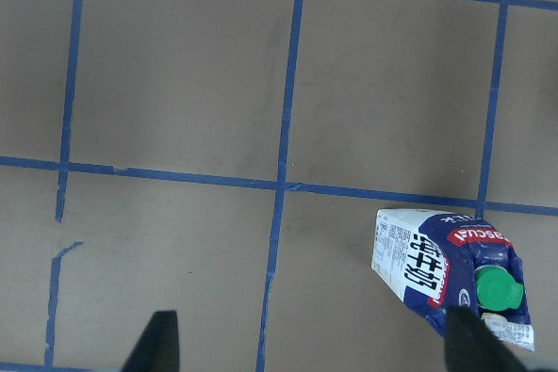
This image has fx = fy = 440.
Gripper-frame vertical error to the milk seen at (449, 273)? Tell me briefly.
Go 5.4 cm down.
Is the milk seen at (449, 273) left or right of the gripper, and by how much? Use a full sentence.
Compared with the fingertips, the milk seen at (449, 273) sits off to the side by 12.9 cm to the right.
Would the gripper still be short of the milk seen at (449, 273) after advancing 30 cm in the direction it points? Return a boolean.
False
